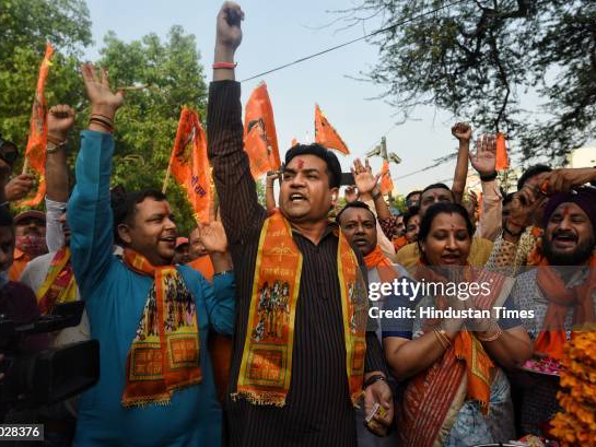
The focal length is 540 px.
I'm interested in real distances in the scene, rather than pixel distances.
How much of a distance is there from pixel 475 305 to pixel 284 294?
2.61ft

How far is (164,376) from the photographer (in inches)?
83.3

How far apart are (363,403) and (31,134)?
3.02 metres

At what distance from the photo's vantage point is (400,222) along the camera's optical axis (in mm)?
6268

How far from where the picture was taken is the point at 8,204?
103 inches

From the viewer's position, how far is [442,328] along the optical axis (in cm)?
217

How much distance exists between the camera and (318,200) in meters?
2.23

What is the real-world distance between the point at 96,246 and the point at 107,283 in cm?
19

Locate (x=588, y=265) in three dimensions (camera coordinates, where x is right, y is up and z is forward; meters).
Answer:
(1.42, -0.20, 2.64)

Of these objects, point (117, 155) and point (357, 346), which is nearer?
point (357, 346)

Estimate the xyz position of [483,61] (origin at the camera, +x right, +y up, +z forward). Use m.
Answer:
(2.92, 2.54, 8.45)

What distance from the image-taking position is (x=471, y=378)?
2158 mm

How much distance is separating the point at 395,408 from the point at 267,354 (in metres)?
0.69

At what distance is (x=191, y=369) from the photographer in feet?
7.27

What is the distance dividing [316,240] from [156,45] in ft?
69.5

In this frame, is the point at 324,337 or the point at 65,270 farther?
the point at 65,270

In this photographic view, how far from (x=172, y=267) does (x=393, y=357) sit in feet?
3.39

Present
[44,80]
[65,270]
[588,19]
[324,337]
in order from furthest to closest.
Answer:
[588,19] > [44,80] > [65,270] > [324,337]

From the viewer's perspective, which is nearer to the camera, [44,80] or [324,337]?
[324,337]

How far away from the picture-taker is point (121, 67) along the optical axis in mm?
20216

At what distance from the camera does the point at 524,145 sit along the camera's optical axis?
878 centimetres

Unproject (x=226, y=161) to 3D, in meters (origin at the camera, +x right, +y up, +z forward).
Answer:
(-0.28, 0.25, 2.12)

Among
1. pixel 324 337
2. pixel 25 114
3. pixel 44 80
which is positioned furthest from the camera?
pixel 25 114
